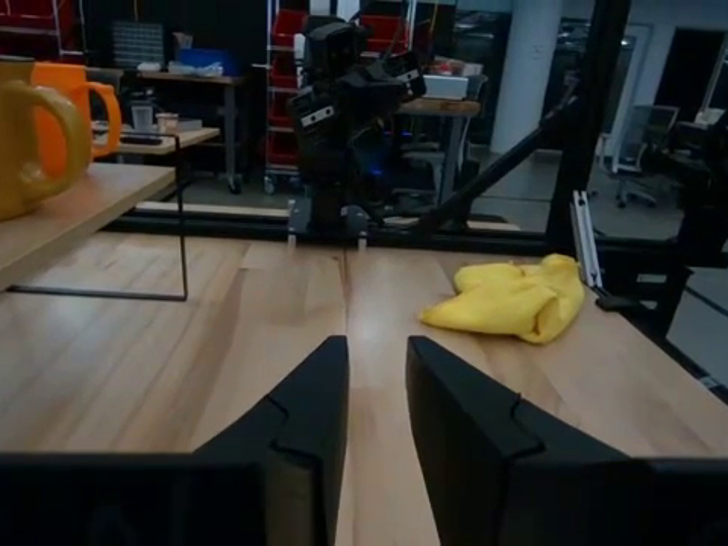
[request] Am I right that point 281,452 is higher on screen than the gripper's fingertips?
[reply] No.
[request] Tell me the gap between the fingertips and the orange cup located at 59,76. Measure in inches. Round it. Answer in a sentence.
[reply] Measured from the fingertips, the orange cup located at 59,76 is 17 inches away.
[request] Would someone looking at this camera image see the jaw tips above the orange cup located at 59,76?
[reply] No.
